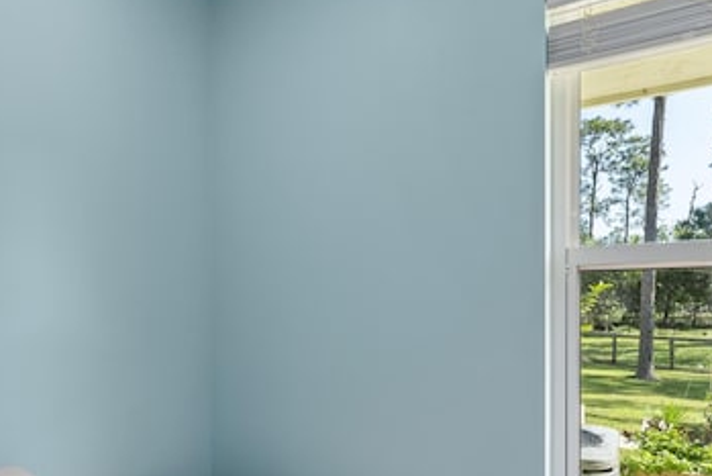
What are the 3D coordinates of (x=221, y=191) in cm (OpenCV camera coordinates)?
(-51, -17, 202)

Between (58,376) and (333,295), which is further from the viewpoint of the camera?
(333,295)

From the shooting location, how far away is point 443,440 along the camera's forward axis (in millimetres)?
1573

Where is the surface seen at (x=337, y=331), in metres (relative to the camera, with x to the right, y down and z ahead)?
(-0.07, 0.31, 1.75)

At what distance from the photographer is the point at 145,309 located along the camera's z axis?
171 cm

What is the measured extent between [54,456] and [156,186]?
913mm

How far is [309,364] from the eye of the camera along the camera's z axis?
1.78 m

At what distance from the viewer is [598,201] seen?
163 centimetres

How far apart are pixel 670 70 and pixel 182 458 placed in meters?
1.85

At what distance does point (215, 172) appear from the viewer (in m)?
2.04

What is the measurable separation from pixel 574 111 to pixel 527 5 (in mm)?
314

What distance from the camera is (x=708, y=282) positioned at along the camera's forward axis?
150 centimetres

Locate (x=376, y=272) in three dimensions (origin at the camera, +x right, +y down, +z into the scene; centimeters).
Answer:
(5, 12, 173)

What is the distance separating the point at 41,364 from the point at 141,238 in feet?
1.70

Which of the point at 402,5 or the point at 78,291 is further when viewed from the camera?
the point at 402,5

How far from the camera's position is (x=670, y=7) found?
61.4 inches

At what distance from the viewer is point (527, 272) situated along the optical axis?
1.55 m

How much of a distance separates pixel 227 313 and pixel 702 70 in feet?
5.09

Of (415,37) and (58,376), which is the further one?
(415,37)

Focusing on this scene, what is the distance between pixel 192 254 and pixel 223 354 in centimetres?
39

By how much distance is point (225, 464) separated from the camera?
187cm
